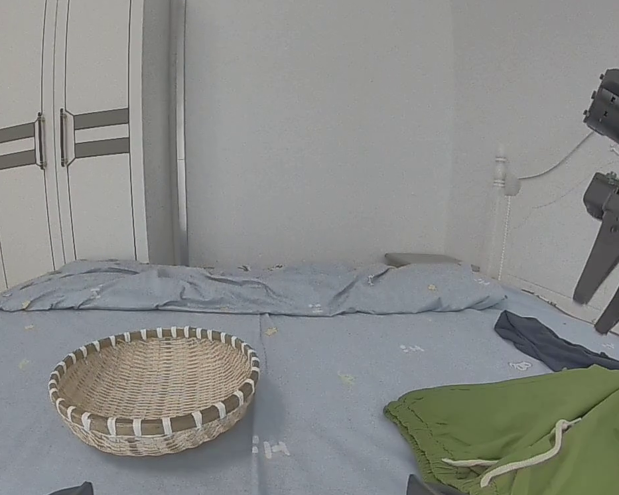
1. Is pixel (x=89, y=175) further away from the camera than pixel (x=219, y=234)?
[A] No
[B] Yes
A
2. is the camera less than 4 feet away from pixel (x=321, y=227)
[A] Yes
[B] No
B
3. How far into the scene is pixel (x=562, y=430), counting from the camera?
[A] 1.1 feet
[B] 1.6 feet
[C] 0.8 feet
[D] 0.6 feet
A
